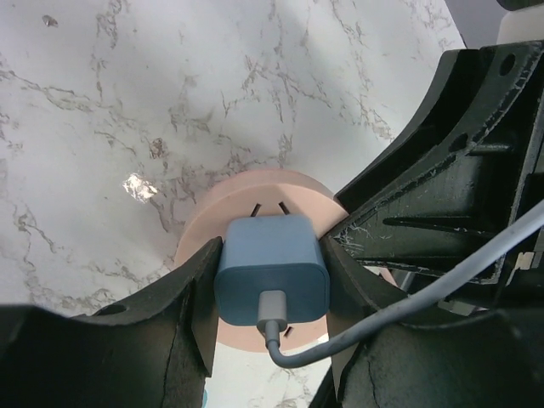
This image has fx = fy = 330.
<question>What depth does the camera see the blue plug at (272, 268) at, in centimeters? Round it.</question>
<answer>~12 centimeters</answer>
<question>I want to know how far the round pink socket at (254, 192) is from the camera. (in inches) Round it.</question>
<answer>~6 inches</answer>
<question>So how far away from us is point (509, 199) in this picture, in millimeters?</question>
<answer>~138 millimeters</answer>
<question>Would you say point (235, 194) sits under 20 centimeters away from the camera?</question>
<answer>yes</answer>
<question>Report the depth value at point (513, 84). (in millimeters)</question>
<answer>~120 millimeters</answer>
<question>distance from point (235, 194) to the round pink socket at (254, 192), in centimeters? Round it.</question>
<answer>~1 centimeter</answer>
